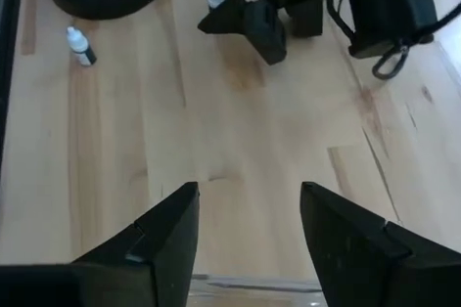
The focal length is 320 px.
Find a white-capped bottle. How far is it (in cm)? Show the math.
Position in the image: (76, 39)
Opposite edges: (70, 27), (89, 65)
Size in the image = √((89 - 70)² + (65 - 27)²) = 42 px
Real size ≈ 4.4 cm
Distance from the camera = focal length · real size / size in the image = 320 · 4.4 / 42 = 33.5 cm
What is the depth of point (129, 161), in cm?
30.8
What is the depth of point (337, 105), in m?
0.337
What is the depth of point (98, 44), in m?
0.367
